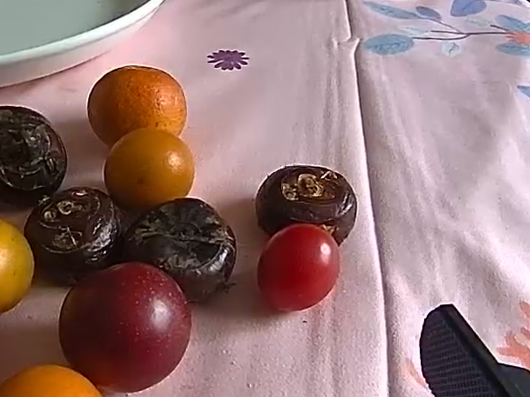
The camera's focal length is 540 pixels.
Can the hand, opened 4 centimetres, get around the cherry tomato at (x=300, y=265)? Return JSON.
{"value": true}
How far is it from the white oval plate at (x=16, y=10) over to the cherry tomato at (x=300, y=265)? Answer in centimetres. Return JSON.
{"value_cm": 32.6}
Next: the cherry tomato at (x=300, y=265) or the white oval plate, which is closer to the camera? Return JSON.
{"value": "cherry tomato"}
